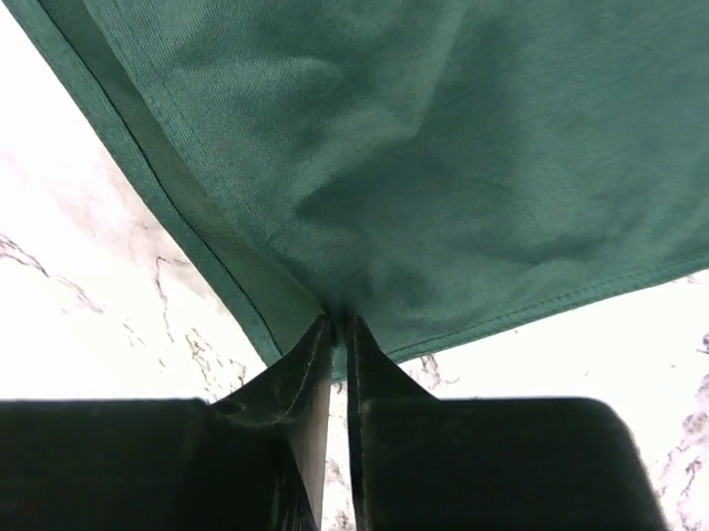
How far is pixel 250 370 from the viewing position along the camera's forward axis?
6.90 inches

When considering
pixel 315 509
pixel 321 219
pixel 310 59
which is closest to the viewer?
pixel 315 509

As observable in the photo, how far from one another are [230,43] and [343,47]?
0.029m

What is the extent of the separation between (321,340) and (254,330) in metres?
0.051

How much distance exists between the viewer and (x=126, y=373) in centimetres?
17.4

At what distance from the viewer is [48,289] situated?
0.495ft

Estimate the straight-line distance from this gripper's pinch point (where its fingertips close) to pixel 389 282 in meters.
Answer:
0.023

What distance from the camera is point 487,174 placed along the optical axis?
0.135 m

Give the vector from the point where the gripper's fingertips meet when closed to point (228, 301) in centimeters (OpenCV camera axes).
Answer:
(-4.0, -0.8, 0.6)

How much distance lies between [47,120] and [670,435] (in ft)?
0.934

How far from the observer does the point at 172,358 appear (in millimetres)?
171

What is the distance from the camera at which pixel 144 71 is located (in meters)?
0.115

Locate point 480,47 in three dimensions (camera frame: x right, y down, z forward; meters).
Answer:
(0.033, -0.059, 0.115)

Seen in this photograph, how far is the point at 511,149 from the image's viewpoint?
0.131m

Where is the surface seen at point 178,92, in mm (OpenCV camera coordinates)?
(-49, -48, 117)

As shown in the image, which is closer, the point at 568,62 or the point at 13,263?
the point at 568,62

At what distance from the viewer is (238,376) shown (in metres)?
0.177

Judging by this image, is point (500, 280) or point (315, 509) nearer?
point (315, 509)

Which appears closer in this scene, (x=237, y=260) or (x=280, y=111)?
(x=280, y=111)

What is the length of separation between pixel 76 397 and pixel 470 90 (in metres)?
0.191

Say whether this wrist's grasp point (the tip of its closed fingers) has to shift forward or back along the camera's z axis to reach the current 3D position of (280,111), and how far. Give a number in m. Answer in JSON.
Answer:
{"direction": "back", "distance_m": 0.029}

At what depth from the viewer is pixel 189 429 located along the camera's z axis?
36 mm

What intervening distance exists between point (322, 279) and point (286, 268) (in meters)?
0.013

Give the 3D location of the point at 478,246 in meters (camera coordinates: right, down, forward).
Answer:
(0.041, -0.007, 0.148)

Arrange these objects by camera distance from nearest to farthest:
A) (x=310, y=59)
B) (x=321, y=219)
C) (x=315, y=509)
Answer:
(x=315, y=509)
(x=310, y=59)
(x=321, y=219)

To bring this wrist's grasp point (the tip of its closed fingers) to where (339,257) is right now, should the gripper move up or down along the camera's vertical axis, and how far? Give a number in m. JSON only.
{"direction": "up", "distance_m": 0.023}

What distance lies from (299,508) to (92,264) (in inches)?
4.62
